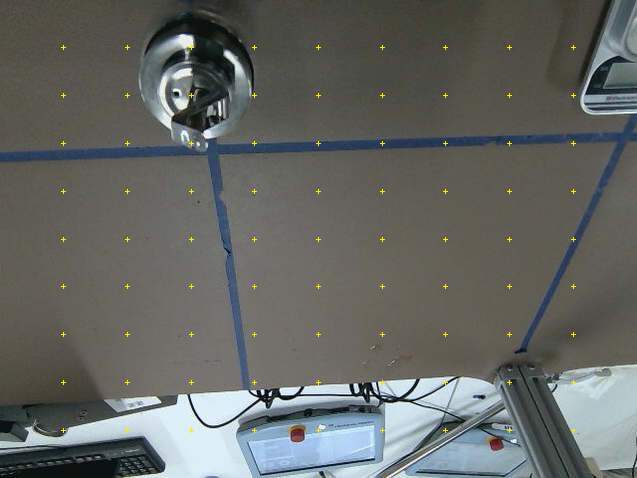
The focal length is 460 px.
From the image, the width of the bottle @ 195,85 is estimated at six centimetres.
